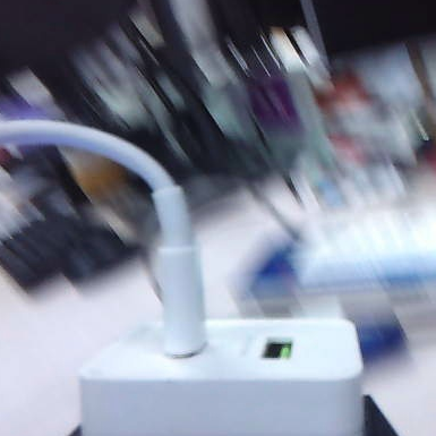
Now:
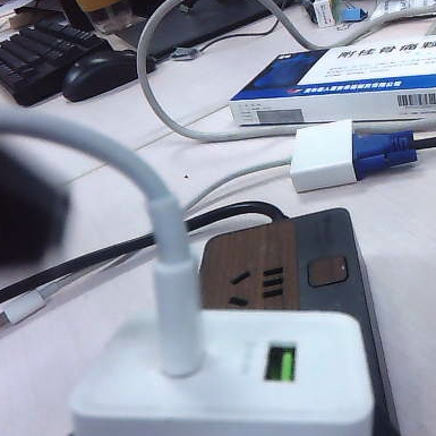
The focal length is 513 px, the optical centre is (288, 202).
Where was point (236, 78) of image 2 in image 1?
[234, 263]
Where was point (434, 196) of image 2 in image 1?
[428, 387]
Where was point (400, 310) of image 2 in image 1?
out of view
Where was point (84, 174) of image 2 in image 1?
hidden
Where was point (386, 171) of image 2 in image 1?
[382, 361]
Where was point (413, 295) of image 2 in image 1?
out of view
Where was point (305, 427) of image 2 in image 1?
moved
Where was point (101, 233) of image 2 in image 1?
out of view
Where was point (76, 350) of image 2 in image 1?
out of view
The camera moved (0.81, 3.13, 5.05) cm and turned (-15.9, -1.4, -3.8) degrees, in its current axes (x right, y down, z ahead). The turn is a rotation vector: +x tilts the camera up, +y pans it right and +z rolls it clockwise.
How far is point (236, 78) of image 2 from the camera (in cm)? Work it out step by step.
In image 1: (234, 263)
Lens distortion: small
Without the rotation = (234, 263) rotated by (15.9, 1.4, 3.8) degrees = (247, 116)
Disparity in y = 116 − 78 = 38 px
Pixels from centre = 116 − 202 = -86 px
Depth = (focal length × move down − pixels from centre × move ahead) / disparity = (513 × 3.13 − (-86) × 5.05) / 38 = (1605.69 − (-434.3)) / 38 = 2039.99 / 38 = 53.7 cm
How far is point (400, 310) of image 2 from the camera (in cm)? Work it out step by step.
In image 1: out of view, so can't triangulate
Depth ≈ 22.4 cm
